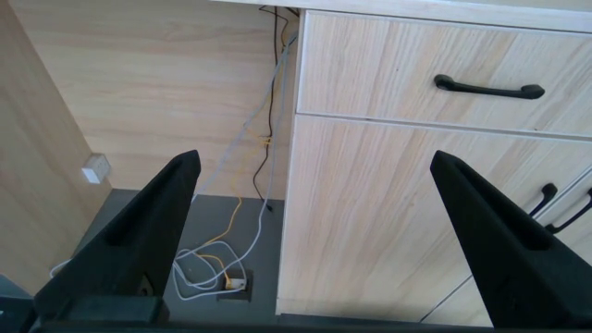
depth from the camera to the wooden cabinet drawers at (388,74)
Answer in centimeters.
34.4 cm
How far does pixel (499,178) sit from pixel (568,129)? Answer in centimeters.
9.8 cm
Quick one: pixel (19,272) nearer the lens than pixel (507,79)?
no
